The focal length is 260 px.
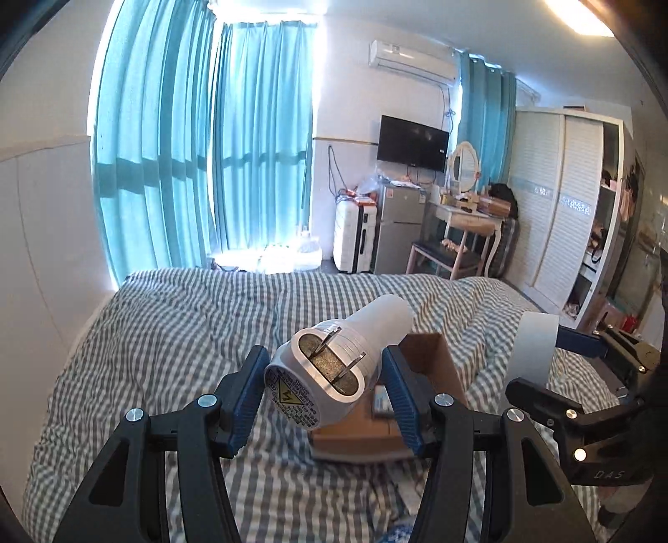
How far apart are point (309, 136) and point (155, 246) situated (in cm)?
166.4

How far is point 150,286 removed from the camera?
64.4 centimetres

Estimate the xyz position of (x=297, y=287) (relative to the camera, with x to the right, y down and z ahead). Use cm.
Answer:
(-7.1, 0.4, 69.7)

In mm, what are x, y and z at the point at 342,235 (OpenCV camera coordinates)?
(150, -412, 2063)

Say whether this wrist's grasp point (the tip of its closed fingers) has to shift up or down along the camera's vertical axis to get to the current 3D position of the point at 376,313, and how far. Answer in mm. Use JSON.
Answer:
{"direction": "up", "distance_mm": 20}

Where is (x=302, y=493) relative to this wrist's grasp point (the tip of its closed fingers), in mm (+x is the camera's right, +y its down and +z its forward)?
(-26, 215, 104)

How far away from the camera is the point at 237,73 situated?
1619mm

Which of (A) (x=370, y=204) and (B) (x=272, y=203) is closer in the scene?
(A) (x=370, y=204)

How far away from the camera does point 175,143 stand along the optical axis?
1191 mm

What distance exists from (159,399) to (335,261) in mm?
2098

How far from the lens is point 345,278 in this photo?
754 millimetres

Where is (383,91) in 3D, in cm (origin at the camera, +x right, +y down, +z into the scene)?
(53.7, -176.7, 180.1)

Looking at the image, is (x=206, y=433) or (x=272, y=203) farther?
(x=272, y=203)

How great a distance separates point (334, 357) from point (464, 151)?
2802mm

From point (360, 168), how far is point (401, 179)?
392 millimetres

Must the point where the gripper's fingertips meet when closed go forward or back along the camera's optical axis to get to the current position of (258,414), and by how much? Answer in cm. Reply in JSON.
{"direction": "forward", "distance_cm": 22.2}

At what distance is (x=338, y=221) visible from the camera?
7.226 feet

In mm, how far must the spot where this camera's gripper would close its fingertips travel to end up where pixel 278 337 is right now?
425

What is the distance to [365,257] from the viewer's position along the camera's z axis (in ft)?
7.039

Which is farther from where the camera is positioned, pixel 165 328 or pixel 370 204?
pixel 370 204

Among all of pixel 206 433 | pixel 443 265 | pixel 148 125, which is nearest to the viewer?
pixel 206 433

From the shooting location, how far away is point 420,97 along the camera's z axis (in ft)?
6.019

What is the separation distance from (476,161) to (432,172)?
548mm

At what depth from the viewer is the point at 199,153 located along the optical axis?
66.12 inches

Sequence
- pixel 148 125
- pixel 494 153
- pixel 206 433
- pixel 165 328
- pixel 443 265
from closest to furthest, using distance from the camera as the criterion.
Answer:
pixel 206 433, pixel 165 328, pixel 148 125, pixel 443 265, pixel 494 153

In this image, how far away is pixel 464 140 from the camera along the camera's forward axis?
2.050 meters

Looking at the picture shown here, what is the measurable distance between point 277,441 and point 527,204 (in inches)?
120.65
